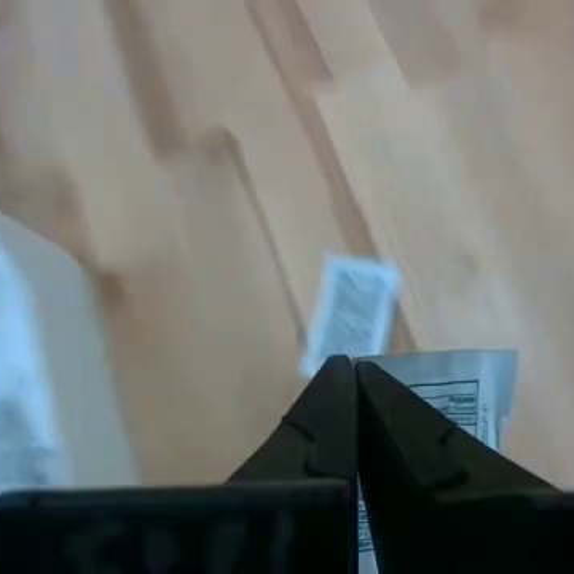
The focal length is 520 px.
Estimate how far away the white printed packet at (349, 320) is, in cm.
23.3
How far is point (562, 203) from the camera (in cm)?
22.1
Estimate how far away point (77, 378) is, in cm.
21.7
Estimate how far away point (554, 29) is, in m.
0.236
